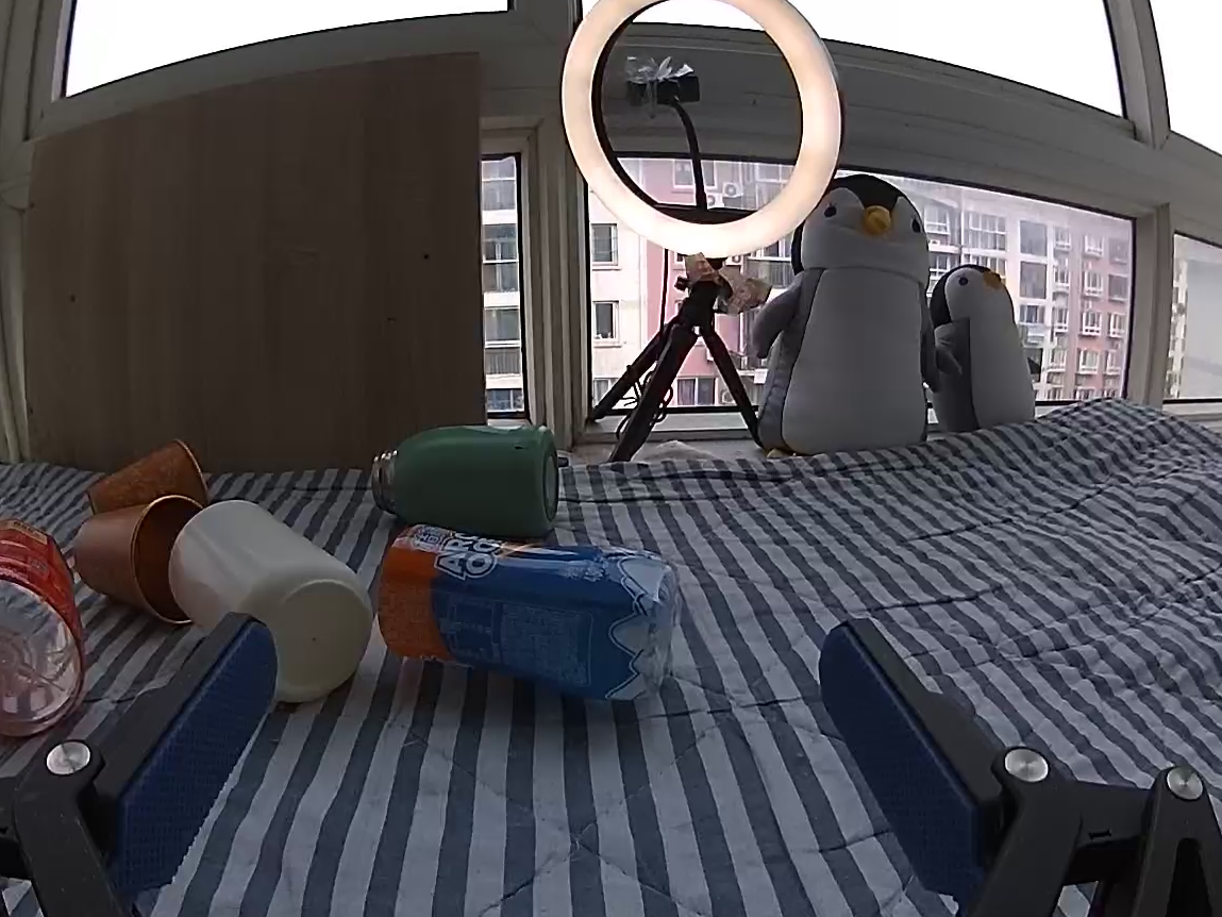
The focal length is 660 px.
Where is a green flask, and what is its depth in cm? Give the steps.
Location: (490, 482)
Edges: (371, 479), (557, 483)
Size in pixels = √((557 − 371)² + (483 − 479)²) = 186 px
Physical size ≈ 13.1 cm
Distance = focal length × physical size ÷ size in pixels = 660 × 13.1 ÷ 186 = 46.5 cm
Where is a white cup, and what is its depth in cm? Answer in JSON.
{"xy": [236, 559], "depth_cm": 26.6}
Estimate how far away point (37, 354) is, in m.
0.587
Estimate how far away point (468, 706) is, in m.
0.270
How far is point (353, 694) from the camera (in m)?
0.274
